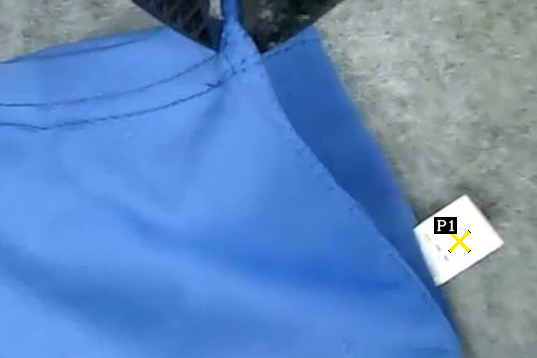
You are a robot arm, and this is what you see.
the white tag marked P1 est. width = 1.7 cm
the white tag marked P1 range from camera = 14.2 cm
